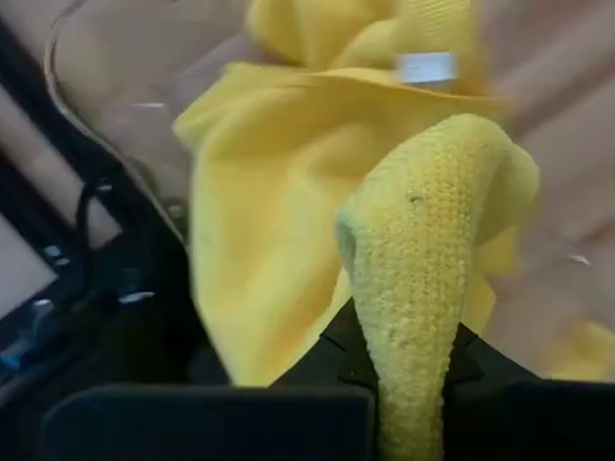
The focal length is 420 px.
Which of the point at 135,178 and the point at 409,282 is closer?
the point at 409,282

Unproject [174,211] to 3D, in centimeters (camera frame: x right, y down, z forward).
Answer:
(-8.8, -1.2, 28.8)

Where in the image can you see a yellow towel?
(418,258)

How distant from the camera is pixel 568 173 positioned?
28.5cm

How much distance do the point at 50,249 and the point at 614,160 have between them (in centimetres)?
39.9

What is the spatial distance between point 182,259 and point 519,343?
0.864 ft

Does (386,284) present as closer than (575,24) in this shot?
Yes

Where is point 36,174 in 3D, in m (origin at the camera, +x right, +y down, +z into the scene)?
(-0.177, -0.037, 0.291)

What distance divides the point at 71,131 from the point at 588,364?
39.9cm

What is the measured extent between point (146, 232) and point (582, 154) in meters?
0.309

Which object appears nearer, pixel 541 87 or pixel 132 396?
pixel 132 396

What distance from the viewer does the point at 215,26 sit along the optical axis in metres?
0.271

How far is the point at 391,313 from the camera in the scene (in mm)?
74

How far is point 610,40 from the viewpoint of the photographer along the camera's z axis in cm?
26.4

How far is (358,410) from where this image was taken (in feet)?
0.113

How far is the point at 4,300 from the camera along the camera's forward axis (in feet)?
0.970

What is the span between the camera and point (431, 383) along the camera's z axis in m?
0.064

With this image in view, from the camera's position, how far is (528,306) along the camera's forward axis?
0.308 m
